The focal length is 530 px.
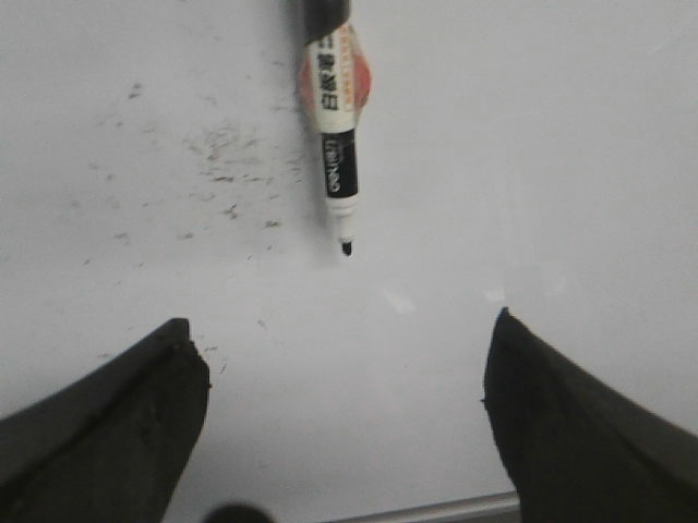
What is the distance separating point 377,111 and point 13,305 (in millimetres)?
194

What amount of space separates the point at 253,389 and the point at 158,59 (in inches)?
7.01

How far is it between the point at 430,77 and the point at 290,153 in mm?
70

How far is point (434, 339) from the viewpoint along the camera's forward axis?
0.300m

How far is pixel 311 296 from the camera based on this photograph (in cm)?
27.6

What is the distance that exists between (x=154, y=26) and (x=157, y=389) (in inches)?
6.55

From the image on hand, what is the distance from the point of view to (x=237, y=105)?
228mm

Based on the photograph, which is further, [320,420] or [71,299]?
[320,420]

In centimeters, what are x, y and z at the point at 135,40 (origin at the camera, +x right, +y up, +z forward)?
(-8.4, 7.7, 21.2)

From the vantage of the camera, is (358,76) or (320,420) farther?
(320,420)

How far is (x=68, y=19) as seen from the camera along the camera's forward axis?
205 mm

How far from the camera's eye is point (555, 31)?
23.1 centimetres

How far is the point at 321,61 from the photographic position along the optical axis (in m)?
0.202

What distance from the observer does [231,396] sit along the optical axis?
0.978 ft

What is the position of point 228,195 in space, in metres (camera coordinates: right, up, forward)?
(-0.056, 0.019, 0.245)

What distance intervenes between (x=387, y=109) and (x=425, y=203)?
0.051 m

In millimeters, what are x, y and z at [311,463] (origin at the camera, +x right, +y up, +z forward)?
(-24, -140, 331)

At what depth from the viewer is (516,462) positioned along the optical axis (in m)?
0.099

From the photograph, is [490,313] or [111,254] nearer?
[111,254]

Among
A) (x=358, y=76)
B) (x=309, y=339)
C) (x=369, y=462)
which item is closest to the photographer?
(x=358, y=76)

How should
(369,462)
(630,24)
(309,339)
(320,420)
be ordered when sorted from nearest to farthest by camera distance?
(630,24) < (309,339) < (320,420) < (369,462)

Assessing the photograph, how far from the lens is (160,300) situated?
0.870 ft

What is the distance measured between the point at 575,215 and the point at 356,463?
19.9cm
